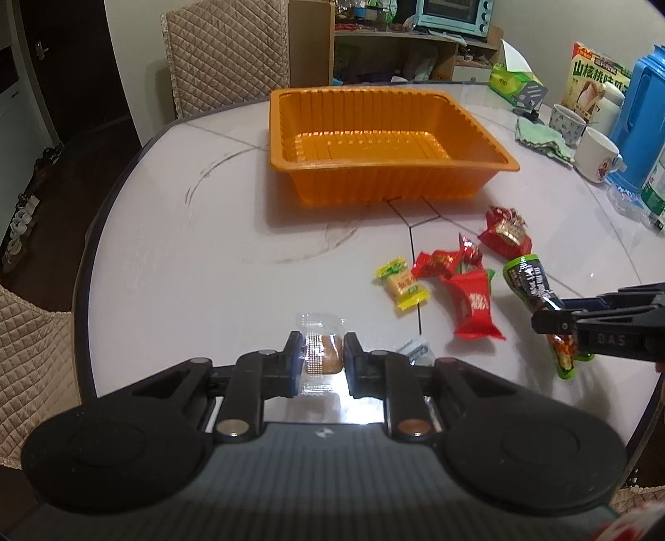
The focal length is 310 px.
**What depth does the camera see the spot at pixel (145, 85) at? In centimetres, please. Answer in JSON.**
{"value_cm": 98.7}

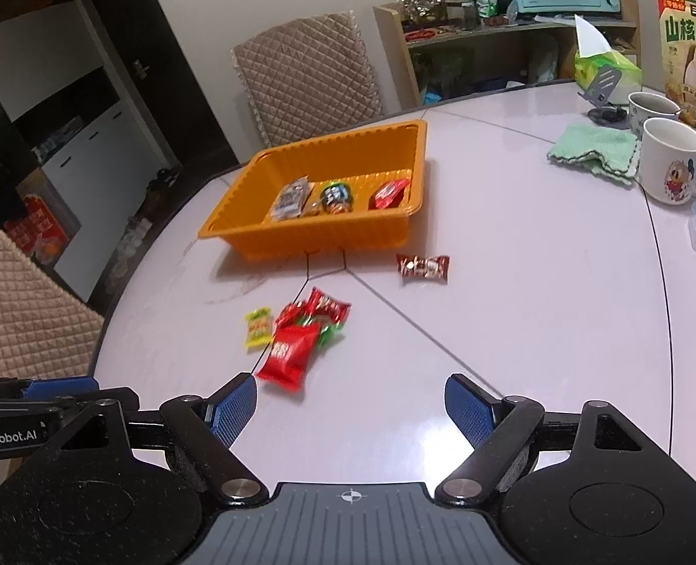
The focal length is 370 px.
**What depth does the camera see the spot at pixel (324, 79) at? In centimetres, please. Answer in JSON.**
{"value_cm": 114.1}

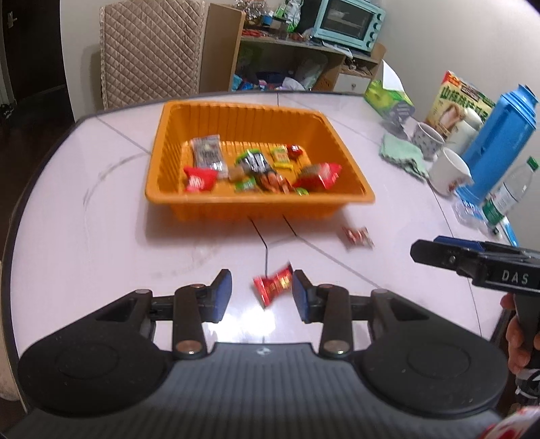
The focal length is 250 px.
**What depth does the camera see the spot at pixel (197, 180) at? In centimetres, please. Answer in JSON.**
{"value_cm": 30.7}

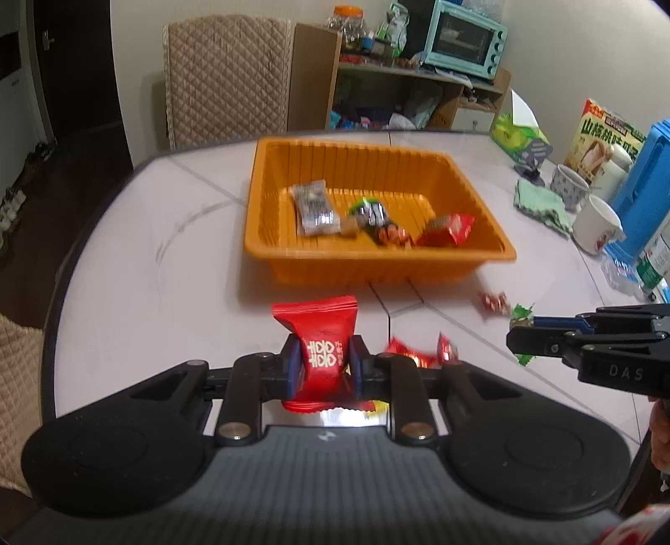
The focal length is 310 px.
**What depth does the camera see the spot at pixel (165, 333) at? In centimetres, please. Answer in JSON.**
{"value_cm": 25.9}

